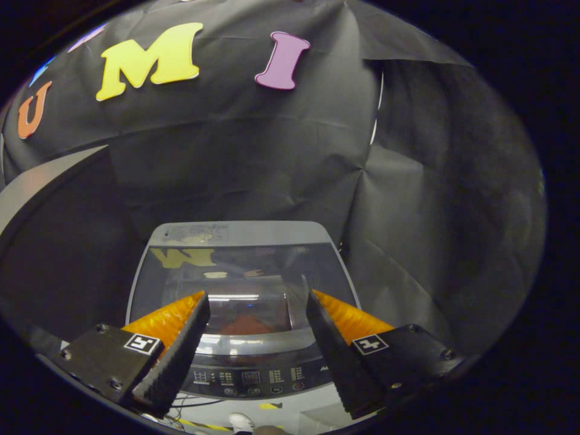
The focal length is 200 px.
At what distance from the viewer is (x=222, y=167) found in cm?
64.6

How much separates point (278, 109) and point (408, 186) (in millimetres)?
520

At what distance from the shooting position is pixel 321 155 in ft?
2.20

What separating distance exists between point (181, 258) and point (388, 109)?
0.79m

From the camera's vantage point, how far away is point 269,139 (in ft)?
2.08

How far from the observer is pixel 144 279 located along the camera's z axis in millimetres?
242

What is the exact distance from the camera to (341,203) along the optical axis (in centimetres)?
76.0

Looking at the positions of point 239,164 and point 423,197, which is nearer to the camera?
point 423,197

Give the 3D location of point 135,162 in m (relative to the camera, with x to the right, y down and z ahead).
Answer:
(-0.516, -0.222, 0.479)

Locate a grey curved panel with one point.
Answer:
(20, 199)

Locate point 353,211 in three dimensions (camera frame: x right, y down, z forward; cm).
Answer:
(25.8, -2.7, 75.6)

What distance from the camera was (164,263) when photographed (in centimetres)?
27.8

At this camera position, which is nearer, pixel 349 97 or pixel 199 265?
pixel 199 265

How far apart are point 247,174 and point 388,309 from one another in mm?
831

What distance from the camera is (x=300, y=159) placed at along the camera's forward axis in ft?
2.28

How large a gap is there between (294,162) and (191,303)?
0.67 metres

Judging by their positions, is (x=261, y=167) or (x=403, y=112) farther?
(x=261, y=167)

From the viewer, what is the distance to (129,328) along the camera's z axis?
0.06 meters

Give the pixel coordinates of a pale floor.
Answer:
[292,414]
